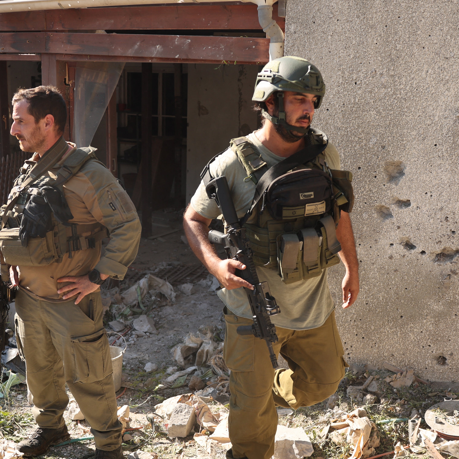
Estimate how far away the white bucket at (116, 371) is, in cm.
356.2
